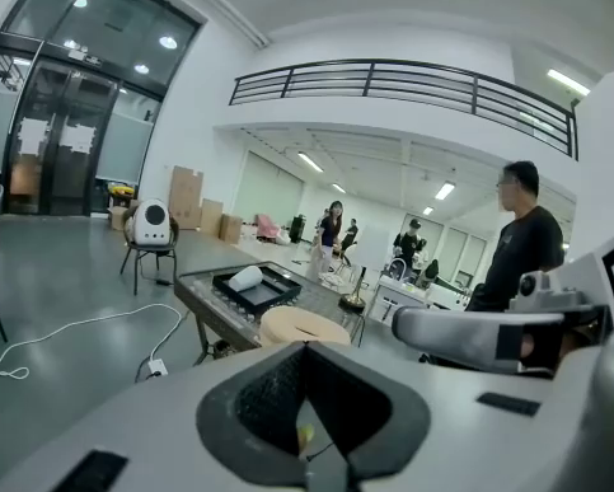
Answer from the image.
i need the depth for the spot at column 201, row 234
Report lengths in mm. ~3875 mm
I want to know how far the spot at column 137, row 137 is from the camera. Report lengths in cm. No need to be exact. ~257 cm
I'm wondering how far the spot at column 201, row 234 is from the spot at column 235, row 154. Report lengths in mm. ~2188 mm
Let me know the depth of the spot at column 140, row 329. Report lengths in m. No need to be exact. ~0.96 m
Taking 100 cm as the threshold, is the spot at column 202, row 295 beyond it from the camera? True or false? False
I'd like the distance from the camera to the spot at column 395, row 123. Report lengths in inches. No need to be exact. ~82 in
